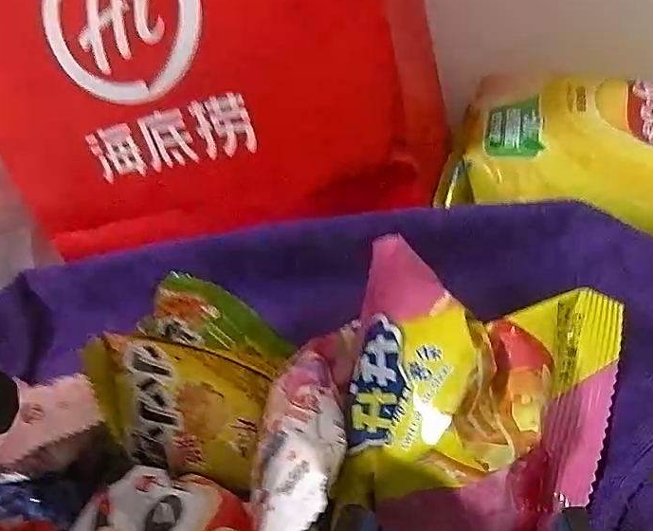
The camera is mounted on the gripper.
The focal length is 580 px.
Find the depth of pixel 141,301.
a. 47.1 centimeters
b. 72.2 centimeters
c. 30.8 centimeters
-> c.
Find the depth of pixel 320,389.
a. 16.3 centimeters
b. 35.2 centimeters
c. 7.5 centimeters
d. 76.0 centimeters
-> a.
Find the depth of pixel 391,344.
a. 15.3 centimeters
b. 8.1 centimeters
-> a.
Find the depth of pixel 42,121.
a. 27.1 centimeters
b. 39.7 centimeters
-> a.
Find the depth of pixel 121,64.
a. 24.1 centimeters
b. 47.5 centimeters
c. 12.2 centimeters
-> a.
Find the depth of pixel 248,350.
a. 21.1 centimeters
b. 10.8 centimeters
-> a.
